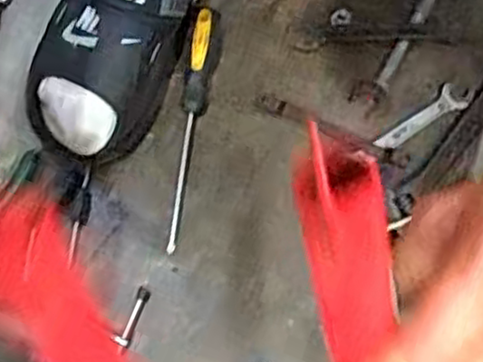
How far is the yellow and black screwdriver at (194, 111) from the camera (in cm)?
62.5
